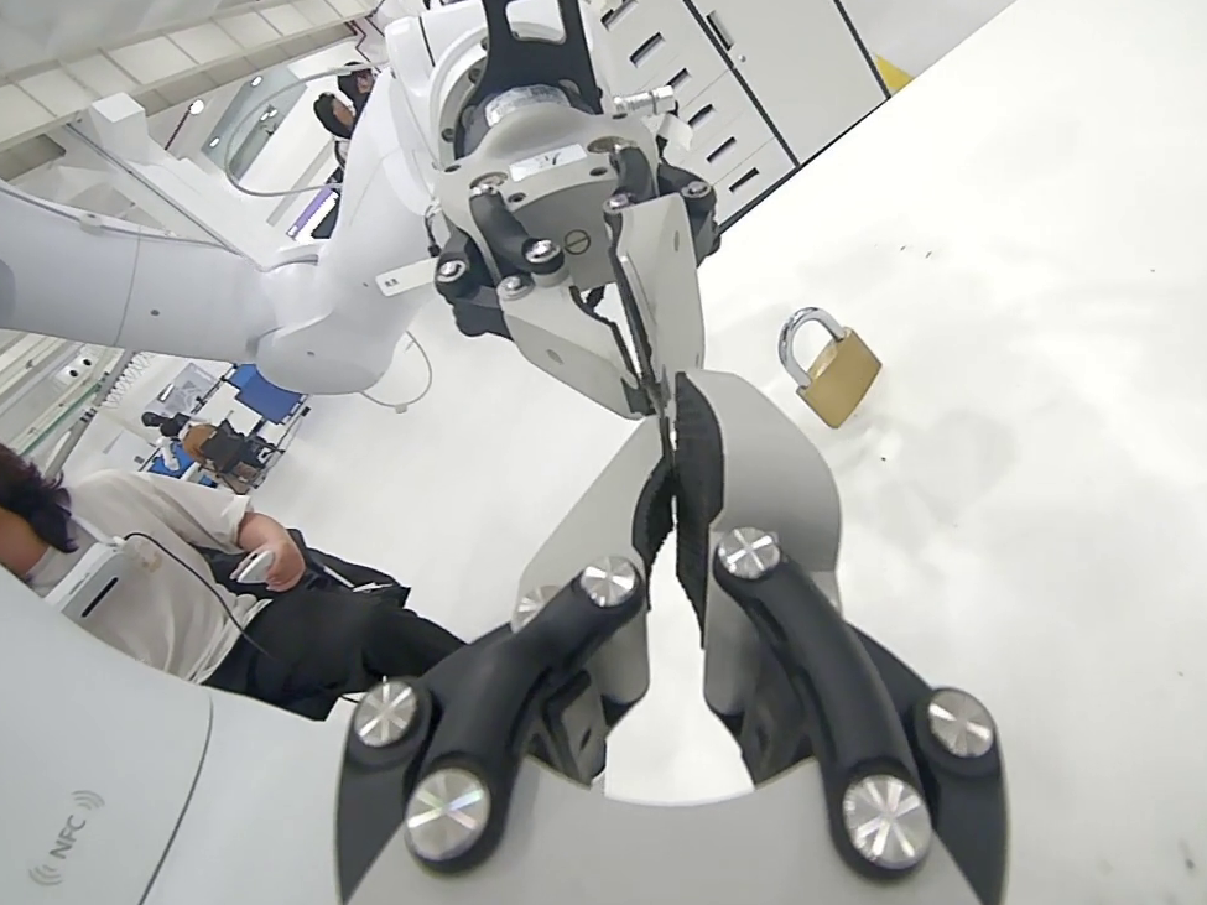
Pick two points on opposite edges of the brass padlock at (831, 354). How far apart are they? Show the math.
Real size ≈ 4.2 cm
Endpoints: (797, 389), (855, 332)
Size in the image = sqrt((855 - 797)^2 + (389 - 332)^2) = 81 px
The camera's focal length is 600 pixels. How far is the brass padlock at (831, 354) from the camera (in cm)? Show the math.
Depth = focal length * real size / size in the image = 600 * 4.2 / 81 = 31.1 cm
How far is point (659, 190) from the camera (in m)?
0.184
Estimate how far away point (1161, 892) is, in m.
0.134
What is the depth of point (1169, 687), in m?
0.159
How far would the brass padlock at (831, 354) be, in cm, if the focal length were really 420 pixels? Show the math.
Depth = focal length * real size / size in the image = 420 * 4.2 / 81 = 21.8 cm
